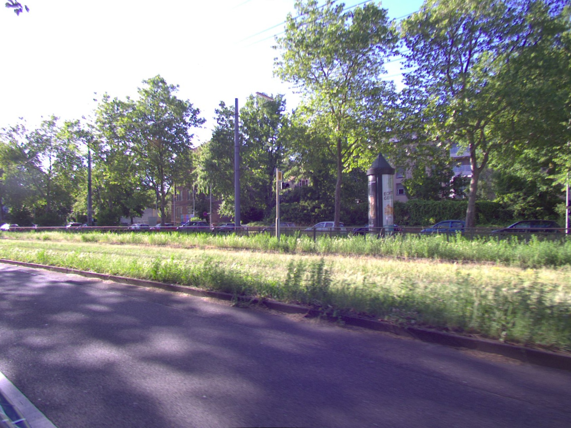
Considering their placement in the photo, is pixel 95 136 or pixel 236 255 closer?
pixel 236 255

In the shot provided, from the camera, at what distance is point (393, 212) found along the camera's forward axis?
21357 mm

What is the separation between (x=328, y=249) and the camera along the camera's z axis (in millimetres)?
13057

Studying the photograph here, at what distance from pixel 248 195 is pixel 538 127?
40.0 metres

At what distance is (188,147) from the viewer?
38.7 m

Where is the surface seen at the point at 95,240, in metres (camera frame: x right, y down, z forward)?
(-12.05, 1.63, 22.13)

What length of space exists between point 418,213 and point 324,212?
10504mm

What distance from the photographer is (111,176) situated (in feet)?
130

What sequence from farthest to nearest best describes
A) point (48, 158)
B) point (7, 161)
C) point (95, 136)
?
point (48, 158) > point (7, 161) > point (95, 136)

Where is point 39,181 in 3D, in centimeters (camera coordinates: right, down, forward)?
(-3713, -472, 5237)

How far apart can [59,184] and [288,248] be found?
53914 mm

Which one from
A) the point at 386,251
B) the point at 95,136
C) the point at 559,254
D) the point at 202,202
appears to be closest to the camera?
the point at 559,254

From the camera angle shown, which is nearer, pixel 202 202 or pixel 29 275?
pixel 29 275

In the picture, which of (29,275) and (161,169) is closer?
(29,275)

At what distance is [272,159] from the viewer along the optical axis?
55461mm

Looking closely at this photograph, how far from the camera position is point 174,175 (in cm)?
3678

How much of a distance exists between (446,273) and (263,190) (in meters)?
47.8

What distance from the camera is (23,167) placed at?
5059 cm

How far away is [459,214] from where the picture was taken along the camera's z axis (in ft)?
118

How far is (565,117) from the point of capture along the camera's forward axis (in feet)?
56.7

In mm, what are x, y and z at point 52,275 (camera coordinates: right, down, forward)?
(-6344, 1620, 9478)

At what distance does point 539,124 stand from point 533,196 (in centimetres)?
1711

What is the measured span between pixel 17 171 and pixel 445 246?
203ft
